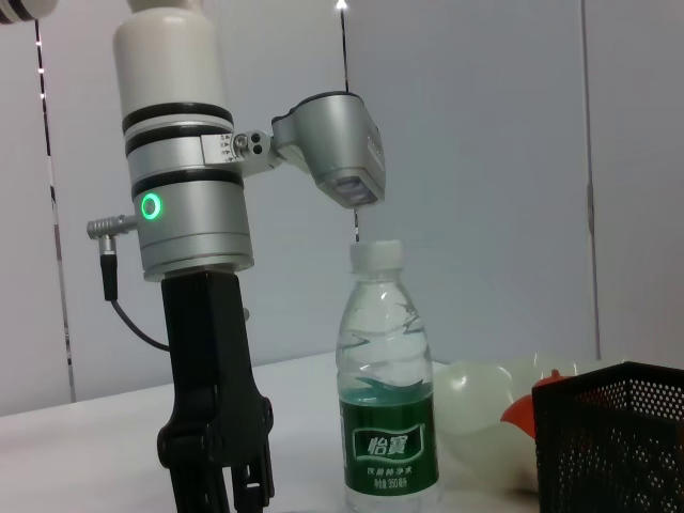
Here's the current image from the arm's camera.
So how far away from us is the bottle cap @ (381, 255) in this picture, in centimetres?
The camera is 39 cm from the bottle cap @ (381, 255).
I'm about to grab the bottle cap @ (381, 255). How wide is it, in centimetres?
2 cm
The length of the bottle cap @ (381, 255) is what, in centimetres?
Looks like 3 cm.
